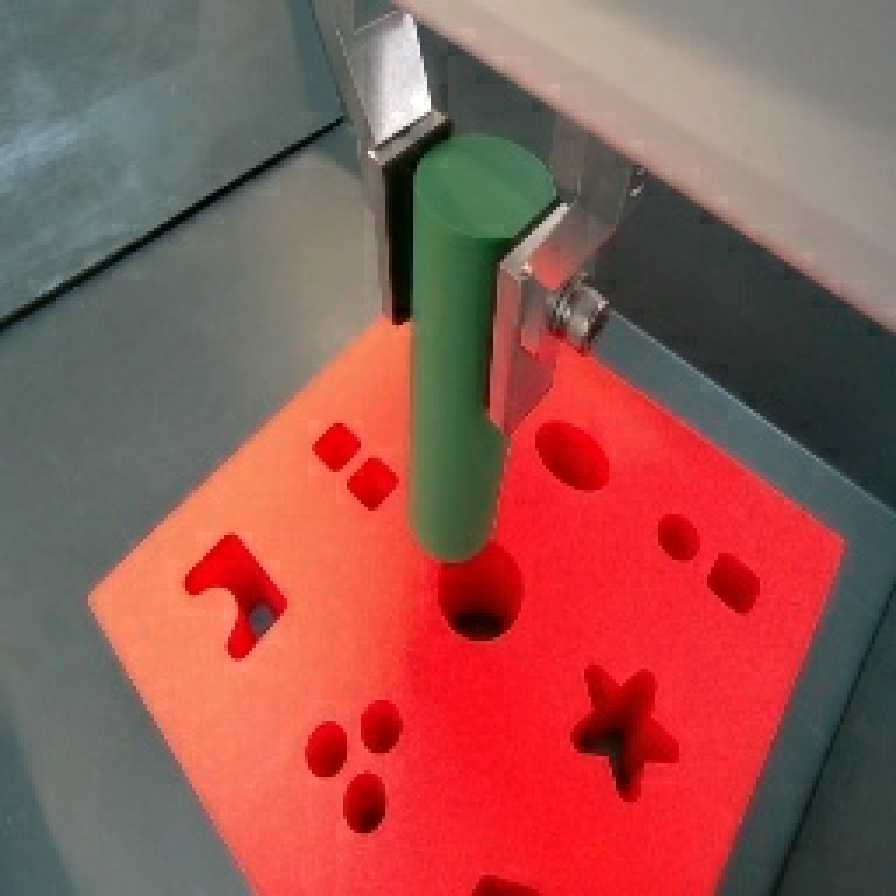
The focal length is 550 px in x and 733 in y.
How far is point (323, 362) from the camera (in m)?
0.360
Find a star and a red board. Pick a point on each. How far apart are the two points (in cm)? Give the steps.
Star: at (621, 726), depth: about 23.4 cm
Red board: at (593, 701), depth: about 21.6 cm
Gap in the image plane: about 2.2 cm
Depth gap = 23.4 - 21.6 = 1.8 cm
Total distance = sqrt(gap in the image plane^2 + depth gap^2) = sqrt(2.2^2 + 1.8^2) = 2.8 cm
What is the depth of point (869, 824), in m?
0.203
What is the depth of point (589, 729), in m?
0.221
